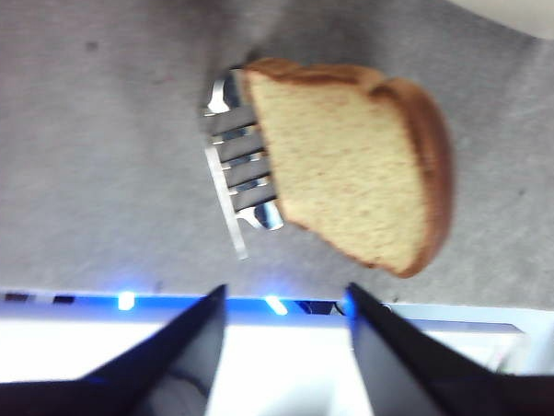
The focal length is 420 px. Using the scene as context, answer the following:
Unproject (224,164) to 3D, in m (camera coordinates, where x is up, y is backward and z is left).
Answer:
(0.030, -0.290, 0.037)

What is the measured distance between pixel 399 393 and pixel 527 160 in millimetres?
416

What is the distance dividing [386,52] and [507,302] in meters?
0.324

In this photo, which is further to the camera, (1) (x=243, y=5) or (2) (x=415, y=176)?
(1) (x=243, y=5)

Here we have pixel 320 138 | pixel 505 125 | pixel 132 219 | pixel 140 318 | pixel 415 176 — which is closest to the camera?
pixel 415 176

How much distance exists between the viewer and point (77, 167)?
25.7 centimetres

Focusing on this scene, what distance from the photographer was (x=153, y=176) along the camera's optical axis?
274 millimetres

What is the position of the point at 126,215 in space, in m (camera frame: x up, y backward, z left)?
(-0.005, -0.277, 0.098)

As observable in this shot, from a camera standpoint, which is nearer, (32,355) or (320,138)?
(320,138)

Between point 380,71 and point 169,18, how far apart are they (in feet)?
0.499

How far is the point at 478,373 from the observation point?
65mm

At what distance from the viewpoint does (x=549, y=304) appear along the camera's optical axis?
0.495 m

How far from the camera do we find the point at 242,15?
0.862ft

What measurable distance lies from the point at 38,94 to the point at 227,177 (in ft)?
0.395

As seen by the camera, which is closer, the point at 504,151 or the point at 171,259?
the point at 171,259

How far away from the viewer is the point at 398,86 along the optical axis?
0.174 metres

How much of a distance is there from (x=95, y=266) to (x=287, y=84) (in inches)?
6.76

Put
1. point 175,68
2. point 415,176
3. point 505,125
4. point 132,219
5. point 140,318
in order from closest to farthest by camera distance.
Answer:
1. point 415,176
2. point 175,68
3. point 132,219
4. point 140,318
5. point 505,125

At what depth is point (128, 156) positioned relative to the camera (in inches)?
10.43

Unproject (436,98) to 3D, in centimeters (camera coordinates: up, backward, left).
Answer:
(8.8, -33.6, -12.8)

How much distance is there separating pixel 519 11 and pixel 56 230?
324 millimetres

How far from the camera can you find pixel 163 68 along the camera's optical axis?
0.840ft

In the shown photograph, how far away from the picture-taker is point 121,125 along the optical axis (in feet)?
0.847
